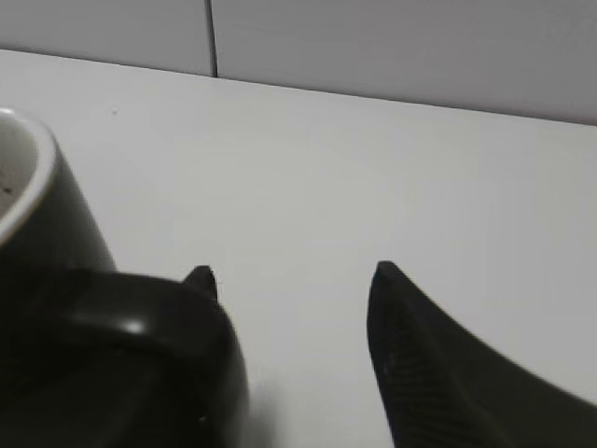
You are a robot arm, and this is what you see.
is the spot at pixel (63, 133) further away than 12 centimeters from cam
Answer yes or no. yes
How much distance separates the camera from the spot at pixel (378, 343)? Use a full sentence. Relative to the camera, the spot at pixel (378, 343) sits at a depth of 11.2 centimeters.
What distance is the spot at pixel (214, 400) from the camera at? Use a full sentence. In camera coordinates, the spot at pixel (214, 400) has a depth of 8.1 centimeters.
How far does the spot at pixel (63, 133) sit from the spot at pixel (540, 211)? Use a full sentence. The spot at pixel (63, 133) lies at a distance from the spot at pixel (540, 211) of about 25.2 centimeters.
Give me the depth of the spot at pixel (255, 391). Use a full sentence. The camera is separated from the spot at pixel (255, 391) by 13.9 centimeters.
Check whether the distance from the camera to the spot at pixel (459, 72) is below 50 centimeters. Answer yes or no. yes
